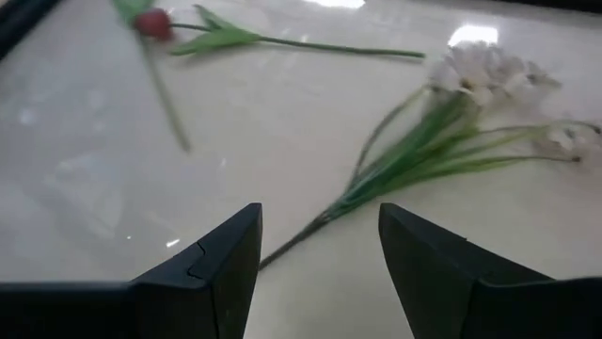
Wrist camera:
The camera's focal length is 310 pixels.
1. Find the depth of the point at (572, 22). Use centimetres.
26.3 centimetres.
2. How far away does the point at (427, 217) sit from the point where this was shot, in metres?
0.224 metres.
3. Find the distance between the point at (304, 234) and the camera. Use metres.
0.235 metres.
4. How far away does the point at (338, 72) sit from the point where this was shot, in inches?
11.9 inches.
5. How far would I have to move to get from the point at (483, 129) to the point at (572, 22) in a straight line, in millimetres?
137 millimetres.
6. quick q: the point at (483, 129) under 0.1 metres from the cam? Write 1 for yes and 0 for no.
0
